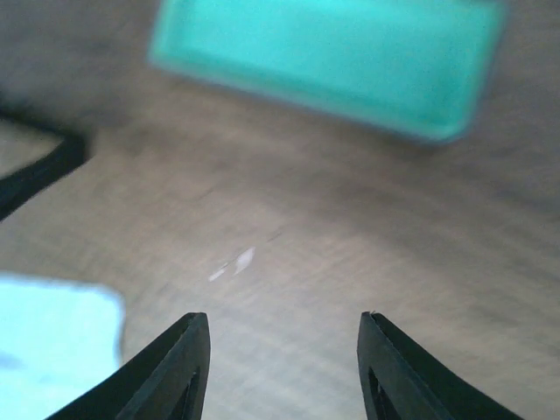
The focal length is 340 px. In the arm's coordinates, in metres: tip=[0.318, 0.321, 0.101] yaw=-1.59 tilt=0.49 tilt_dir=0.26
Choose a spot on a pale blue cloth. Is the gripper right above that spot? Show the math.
Pale blue cloth: pixel (61, 325)
Spot straight below the gripper: (307, 280)
Error right in the picture ≈ -0.146 m
Error up in the picture ≈ -0.032 m
Picture right, in the arm's axes = (cos(yaw), sin(yaw)) = (cos(-1.59), sin(-1.59)) = (-0.019, -1.000)
Picture up, in the arm's axes = (-sin(yaw), cos(yaw)) = (1.000, -0.019)
Move = error right × picture right + error up × picture up = -0.146 × (-0.019, -1.000) + (-0.032) × (1.000, -0.019) = (-0.029, 0.147) m
Target = tip + move = (0.318, 0.321) + (-0.029, 0.147) = (0.289, 0.468) m
Length of the move = √((-0.029)² + 0.147²) = 0.150 m
Lined up (within 0.02 m)? 0.150 ≥ 0.02, so no
